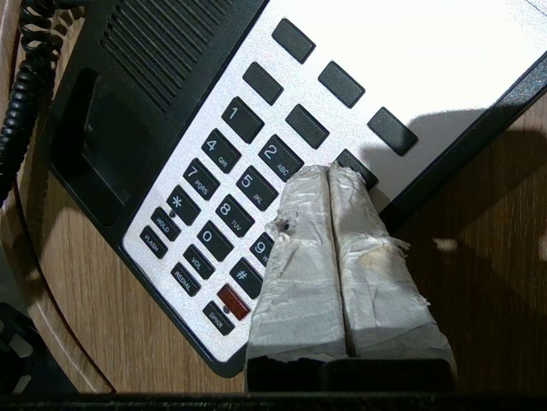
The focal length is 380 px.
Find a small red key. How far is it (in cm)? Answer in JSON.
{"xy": [234, 301], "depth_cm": 16.4}
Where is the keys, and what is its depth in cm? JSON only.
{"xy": [257, 189], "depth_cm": 14.7}
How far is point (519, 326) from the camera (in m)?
0.16
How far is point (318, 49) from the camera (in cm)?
12.7
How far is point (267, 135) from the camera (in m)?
0.14
